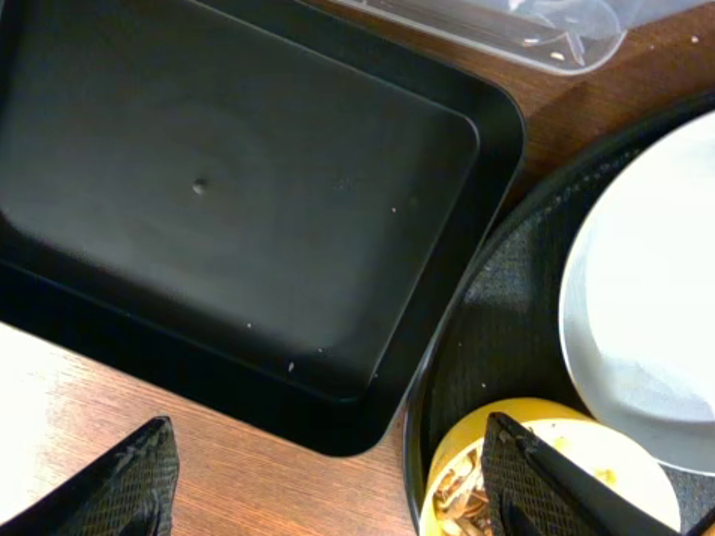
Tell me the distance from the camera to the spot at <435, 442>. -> Along the camera's viewing axis, the spot at <435, 442> is 27.6cm out.
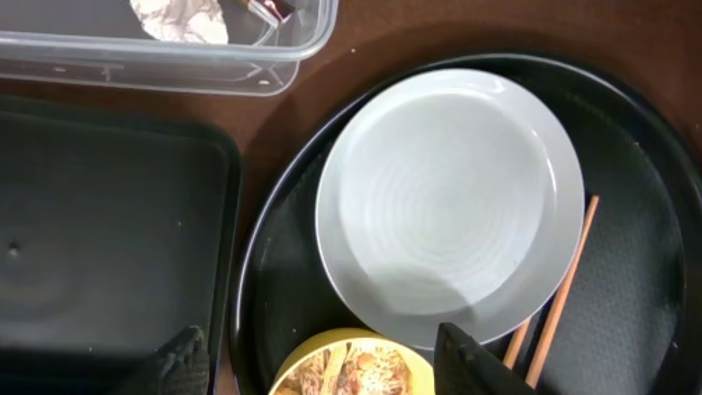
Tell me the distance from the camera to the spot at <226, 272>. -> Along the camera's viewing axis, the spot at <226, 272> is 29.3cm out.
